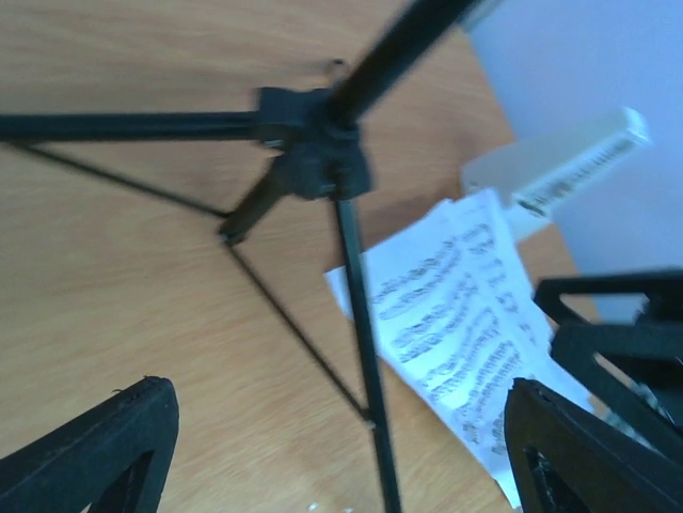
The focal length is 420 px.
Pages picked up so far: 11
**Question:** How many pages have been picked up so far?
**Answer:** So far, 11 pages have been picked up.

**Question:** Which is at a greater distance from the camera, the spot at pixel <225, 342> or the spot at pixel <304, 255>?
**Answer:** the spot at pixel <304, 255>

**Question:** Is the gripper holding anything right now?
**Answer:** No, it looks empty.

**Question:** please estimate depth for the tripod hub near <315, 162>
Roughly is fine.
**Answer:** 18 cm

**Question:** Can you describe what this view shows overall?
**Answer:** A black metal stand with tripod-style legs stands over a light wooden floor, seen from above. Sheets of printed music lie on the floor behind it, near a white box-like object and a pale wall. Two dark gripper fingers show at the bottom of the view, and another black object is at the right edge.

